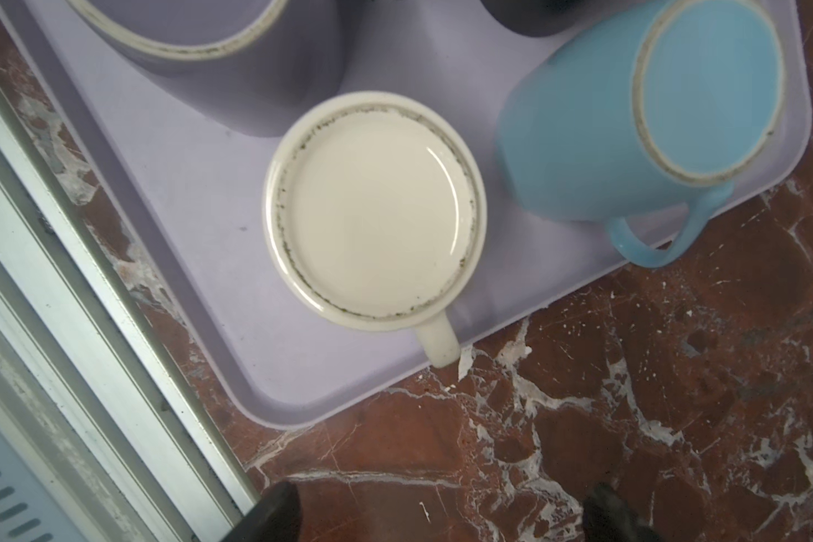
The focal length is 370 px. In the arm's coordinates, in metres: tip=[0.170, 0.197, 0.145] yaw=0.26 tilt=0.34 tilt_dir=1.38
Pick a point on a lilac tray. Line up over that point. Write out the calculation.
Lilac tray: pixel (179, 169)
Going straight down, the gripper lands at: (398, 336)
Gap right in the picture ≈ -0.110 m
Gap up in the picture ≈ 0.088 m
Picture right, in the arm's axes = (cos(yaw), sin(yaw)) = (cos(0.26), sin(0.26)) = (0.966, 0.257)
Picture up, in the arm's axes = (-sin(yaw), cos(yaw)) = (-0.257, 0.966)
Move = gap right × picture right + gap up × picture up = -0.110 × (0.966, 0.257) + 0.088 × (-0.257, 0.966) = (-0.129, 0.057) m
Target = tip + move = (0.170, 0.197) + (-0.129, 0.057) = (0.041, 0.254) m
Length of the move = √((-0.129)² + 0.057²) = 0.141 m
Lined up already (within 0.02 m)? 0.141 ≥ 0.02, so no
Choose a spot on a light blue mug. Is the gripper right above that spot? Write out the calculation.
Light blue mug: pixel (633, 126)
Going straight down, the gripper lands at: (398, 336)
Gap right in the picture ≈ 0.071 m
Gap up in the picture ≈ 0.093 m
Picture right, in the arm's axes = (cos(yaw), sin(yaw)) = (cos(0.26), sin(0.26)) = (0.966, 0.257)
Picture up, in the arm's axes = (-sin(yaw), cos(yaw)) = (-0.257, 0.966)
Move = gap right × picture right + gap up × picture up = 0.071 × (0.966, 0.257) + 0.093 × (-0.257, 0.966) = (0.045, 0.108) m
Target = tip + move = (0.170, 0.197) + (0.045, 0.108) = (0.215, 0.305) m
Length of the move = √(0.045² + 0.108²) = 0.117 m
Lined up (within 0.02 m)? 0.117 ≥ 0.02, so no
